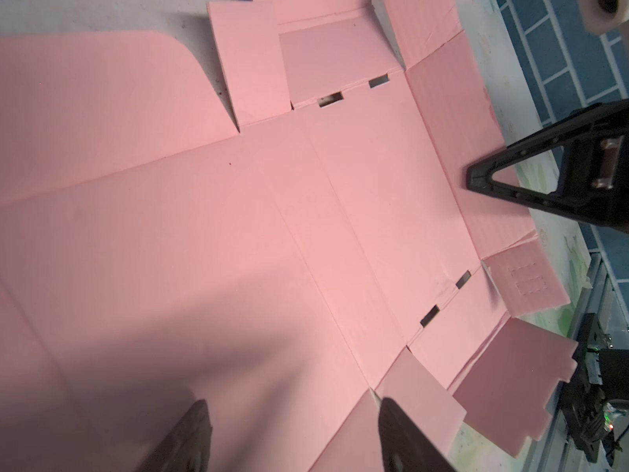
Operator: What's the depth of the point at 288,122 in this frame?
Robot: about 14.9 centimeters
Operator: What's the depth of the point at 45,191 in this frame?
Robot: about 8.2 centimeters
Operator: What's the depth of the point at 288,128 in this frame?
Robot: about 14.8 centimeters
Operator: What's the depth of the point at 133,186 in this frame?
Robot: about 9.7 centimeters
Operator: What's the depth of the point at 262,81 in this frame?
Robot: about 13.6 centimeters
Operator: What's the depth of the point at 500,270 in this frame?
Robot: about 23.1 centimeters
